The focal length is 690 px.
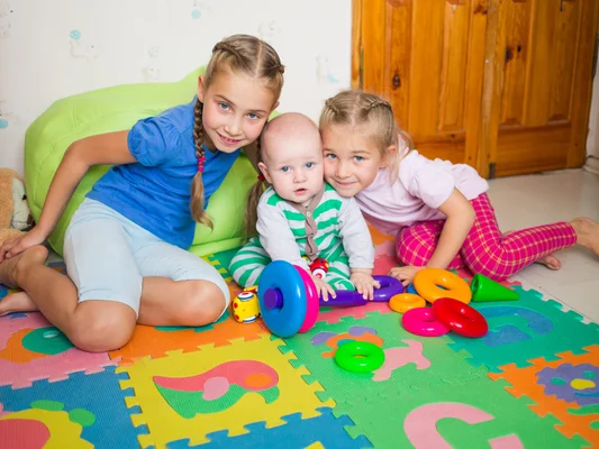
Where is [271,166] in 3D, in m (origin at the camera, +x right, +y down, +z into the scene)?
(-0.07, -0.14, 1.65)

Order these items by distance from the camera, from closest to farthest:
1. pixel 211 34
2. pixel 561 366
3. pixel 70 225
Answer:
pixel 561 366
pixel 70 225
pixel 211 34

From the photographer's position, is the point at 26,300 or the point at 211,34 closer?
the point at 26,300

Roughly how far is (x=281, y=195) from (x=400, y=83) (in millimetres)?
1155

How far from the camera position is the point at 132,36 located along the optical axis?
2.23m

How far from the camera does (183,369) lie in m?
1.42

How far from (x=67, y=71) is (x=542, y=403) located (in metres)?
1.70

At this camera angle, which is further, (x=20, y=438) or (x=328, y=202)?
(x=328, y=202)

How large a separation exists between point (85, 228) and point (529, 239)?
1167 millimetres

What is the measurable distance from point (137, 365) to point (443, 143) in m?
1.71

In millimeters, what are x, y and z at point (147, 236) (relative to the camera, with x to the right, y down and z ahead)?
(-383, 30, 1737)

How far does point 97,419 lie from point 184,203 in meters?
0.67

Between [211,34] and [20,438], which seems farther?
[211,34]

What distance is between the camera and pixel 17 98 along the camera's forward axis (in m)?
2.15

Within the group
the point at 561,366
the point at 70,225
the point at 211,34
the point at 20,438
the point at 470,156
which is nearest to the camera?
the point at 20,438

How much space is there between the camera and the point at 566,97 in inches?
114

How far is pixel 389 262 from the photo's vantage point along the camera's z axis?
6.67 ft

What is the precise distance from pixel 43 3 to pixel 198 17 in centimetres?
49

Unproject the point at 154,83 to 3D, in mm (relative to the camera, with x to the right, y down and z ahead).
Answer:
(-468, -456, 2220)

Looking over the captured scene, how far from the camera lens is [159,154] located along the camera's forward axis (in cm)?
161

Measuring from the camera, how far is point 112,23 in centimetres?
219

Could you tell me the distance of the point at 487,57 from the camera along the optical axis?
272 centimetres

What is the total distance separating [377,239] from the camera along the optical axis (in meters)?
2.22
